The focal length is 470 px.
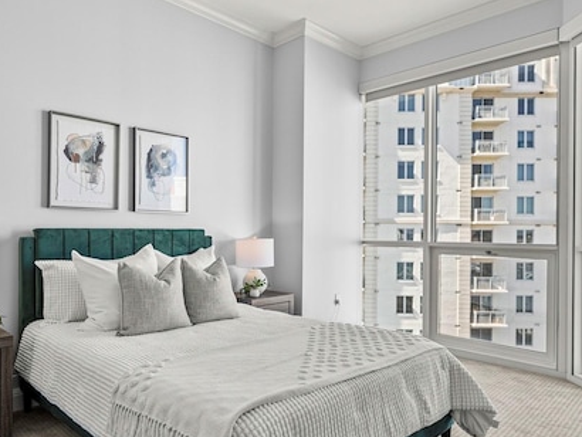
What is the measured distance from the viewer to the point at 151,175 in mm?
3534

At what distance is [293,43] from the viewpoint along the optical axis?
4.51m

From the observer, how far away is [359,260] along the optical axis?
5.06 meters

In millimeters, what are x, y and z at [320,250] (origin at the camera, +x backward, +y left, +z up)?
(-4531, -264, -315)

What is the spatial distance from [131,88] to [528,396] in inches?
142

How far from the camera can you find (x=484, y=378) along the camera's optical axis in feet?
12.4

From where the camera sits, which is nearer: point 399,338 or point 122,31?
point 399,338

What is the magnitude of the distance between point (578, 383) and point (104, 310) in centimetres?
345

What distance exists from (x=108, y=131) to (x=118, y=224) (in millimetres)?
673

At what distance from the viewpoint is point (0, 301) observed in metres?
2.70

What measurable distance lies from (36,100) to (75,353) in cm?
172

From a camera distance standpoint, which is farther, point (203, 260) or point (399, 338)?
point (203, 260)

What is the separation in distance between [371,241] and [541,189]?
1.59 metres

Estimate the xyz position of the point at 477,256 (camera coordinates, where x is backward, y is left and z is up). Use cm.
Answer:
(-436, -164, -35)

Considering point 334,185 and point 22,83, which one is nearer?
point 22,83

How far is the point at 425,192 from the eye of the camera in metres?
4.72

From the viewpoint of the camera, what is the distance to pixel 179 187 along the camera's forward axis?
376 centimetres

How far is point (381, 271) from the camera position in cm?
496

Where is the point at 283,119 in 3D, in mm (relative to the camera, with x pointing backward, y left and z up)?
(-4559, 92, 934)

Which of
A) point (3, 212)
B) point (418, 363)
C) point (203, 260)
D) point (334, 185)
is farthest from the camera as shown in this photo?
point (334, 185)

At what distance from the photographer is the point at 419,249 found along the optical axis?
471 cm

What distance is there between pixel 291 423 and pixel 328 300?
3.14 metres

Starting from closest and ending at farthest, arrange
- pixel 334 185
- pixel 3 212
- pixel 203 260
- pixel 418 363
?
pixel 418 363 < pixel 3 212 < pixel 203 260 < pixel 334 185
